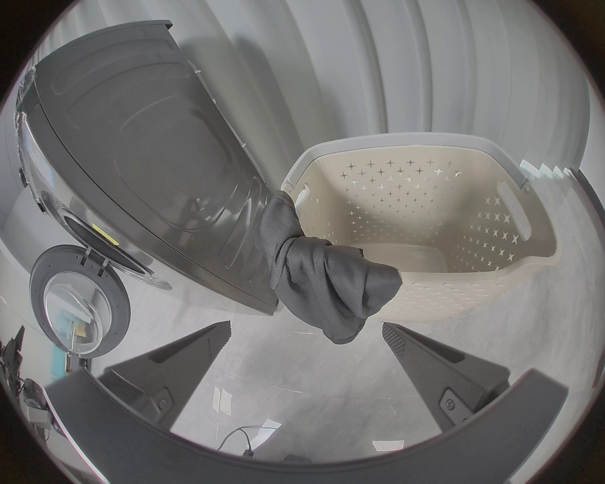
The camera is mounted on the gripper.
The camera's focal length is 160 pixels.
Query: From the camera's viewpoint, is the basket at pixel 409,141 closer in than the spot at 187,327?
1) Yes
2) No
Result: 1)
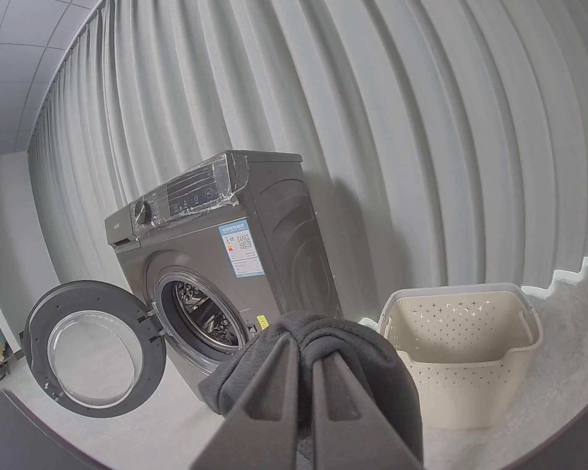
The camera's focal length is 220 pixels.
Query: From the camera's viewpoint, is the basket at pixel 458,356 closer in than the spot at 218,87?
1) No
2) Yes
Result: 2)
